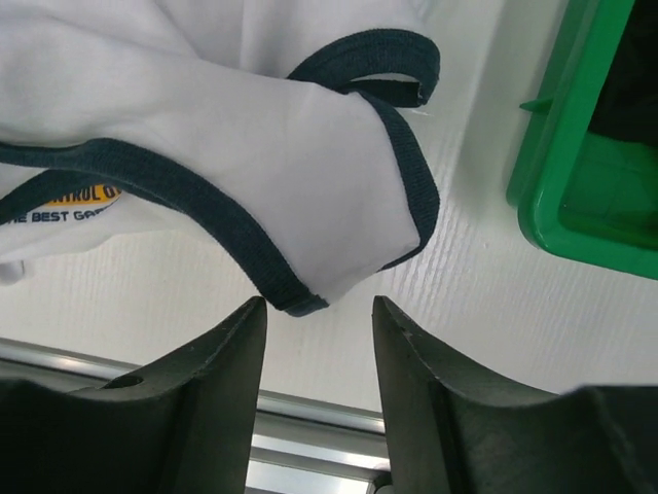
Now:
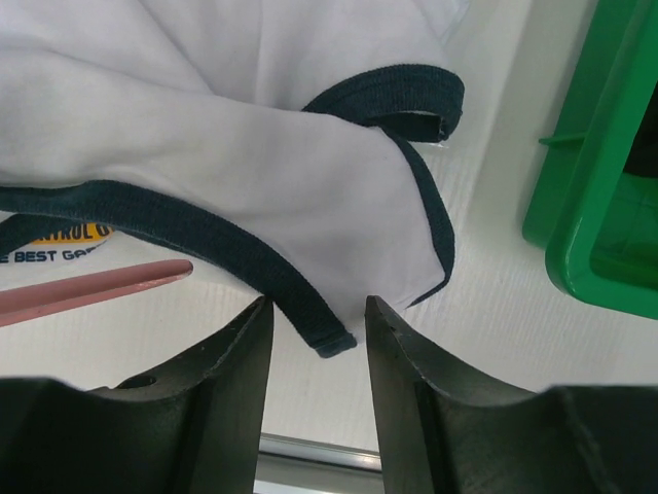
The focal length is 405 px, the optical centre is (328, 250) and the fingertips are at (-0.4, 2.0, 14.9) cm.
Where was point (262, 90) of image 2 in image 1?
[246, 56]
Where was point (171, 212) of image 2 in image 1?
[160, 168]
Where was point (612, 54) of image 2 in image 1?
[583, 18]
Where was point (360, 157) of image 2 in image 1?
[338, 122]
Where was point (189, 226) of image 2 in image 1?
[175, 182]
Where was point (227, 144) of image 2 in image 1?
[213, 105]
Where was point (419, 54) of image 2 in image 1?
[393, 18]
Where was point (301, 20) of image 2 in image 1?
out of view
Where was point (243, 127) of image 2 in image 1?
[227, 90]
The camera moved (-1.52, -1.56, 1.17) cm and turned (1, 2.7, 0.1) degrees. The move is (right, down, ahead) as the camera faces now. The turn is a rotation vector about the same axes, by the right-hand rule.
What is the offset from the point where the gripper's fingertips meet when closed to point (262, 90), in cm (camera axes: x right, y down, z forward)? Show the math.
Match in image 1: (246, 56)
Lens distortion: small
With the camera's turn undone = (246, 56) rotated by (-1, -2.7, -0.1) degrees = (226, 63)
Shift in x = 226 − 262 = -36 px
Pixels from centre = 226 − 328 = -102 px
Depth = (focal length × move right − pixels from centre × move ahead) ÷ shift = (405 × (-1.52) − (-102) × 1.17) ÷ (-36) = (-615.6 − (-119.34)) ÷ (-36) = -496.26 ÷ (-36) = 13.8 cm
Right of the camera = (x − centre x) × depth ÷ focal length = (262 − 328) × 13.8 ÷ 405 = -2.2 cm
Down from the camera = (y − centre y) × depth ÷ focal length = (90 − 250) × 13.8 ÷ 405 = -5.5 cm
From the fingertips = (right, down, depth) − fingertips = (-2.2, -5.5, 13.8) − (-0.4, 2.0, 14.9) = (-1.8, -7.5, -1.1) cm
Between the fingers? no
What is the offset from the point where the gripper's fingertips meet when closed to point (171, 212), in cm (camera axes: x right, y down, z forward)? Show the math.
Match in image 1: (160, 168)
Lens distortion: small
With the camera's turn undone = (160, 168) rotated by (-1, -2.7, -0.1) degrees = (138, 174)
Shift in y = 174 − 212 = -38 px
Pixels from centre = 174 − 250 = -76 px
Depth = (focal length × move down − pixels from centre × move ahead) ÷ shift = (405 × (-1.56) − (-76) × 1.17) ÷ (-38) = (-631.8 − (-88.92)) ÷ (-38) = -542.88 ÷ (-38) = 14.3 cm
Right of the camera = (x − centre x) × depth ÷ focal length = (171 − 328) × 14.3 ÷ 405 = -5.5 cm
Down from the camera = (y − centre y) × depth ÷ focal length = (212 − 250) × 14.3 ÷ 405 = -1.3 cm
From the fingertips = (right, down, depth) − fingertips = (-5.5, -1.3, 14.3) − (-0.4, 2.0, 14.9) = (-5.1, -3.3, -0.6) cm
Between the fingers? no
